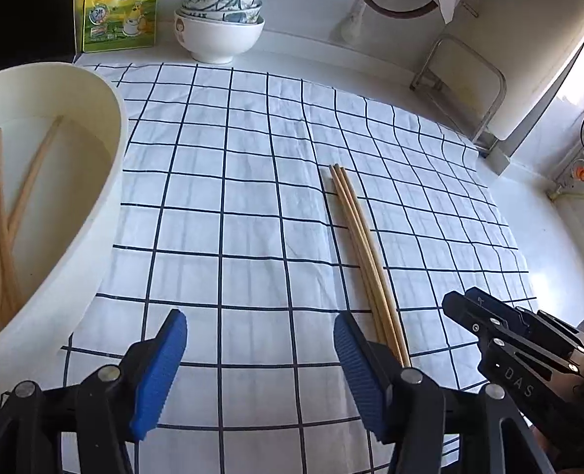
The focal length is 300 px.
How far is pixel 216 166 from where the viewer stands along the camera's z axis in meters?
0.26

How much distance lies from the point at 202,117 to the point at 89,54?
290 millimetres

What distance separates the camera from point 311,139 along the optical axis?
12.97 inches

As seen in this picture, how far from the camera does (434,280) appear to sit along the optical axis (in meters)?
0.26

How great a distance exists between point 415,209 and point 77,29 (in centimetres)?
54.3

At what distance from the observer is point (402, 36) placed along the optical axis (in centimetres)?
49.2

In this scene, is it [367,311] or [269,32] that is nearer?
[367,311]

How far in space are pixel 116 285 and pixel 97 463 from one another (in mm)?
154

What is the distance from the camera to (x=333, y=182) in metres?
0.30

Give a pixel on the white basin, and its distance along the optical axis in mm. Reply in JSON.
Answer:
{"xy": [83, 253], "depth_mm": 105}

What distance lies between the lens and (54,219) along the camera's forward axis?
6.16 inches

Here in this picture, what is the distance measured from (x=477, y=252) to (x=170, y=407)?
0.34 meters

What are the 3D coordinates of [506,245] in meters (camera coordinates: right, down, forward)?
(0.300, 0.011, 0.344)

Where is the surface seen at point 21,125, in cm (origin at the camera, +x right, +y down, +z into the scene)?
(-25.3, -11.0, 18.6)

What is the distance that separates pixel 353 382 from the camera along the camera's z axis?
93 mm

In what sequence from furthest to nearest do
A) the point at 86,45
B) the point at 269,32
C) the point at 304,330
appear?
the point at 269,32, the point at 86,45, the point at 304,330

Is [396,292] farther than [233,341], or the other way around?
[396,292]

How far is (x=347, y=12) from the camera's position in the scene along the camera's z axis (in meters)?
0.44
